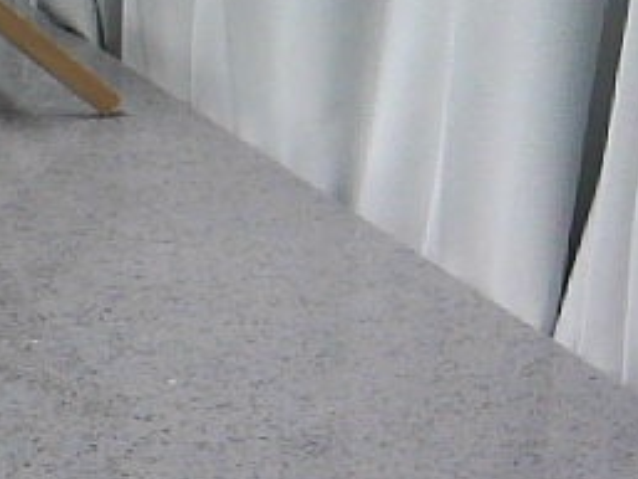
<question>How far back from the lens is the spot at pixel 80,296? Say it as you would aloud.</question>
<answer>twenty-five inches</answer>
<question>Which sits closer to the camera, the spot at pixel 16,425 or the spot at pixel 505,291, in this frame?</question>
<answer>the spot at pixel 16,425</answer>
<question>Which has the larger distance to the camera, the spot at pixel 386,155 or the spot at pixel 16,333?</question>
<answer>the spot at pixel 386,155</answer>
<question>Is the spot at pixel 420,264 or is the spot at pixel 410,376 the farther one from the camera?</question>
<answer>the spot at pixel 420,264</answer>
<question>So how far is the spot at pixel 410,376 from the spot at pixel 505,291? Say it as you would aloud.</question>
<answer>four inches</answer>
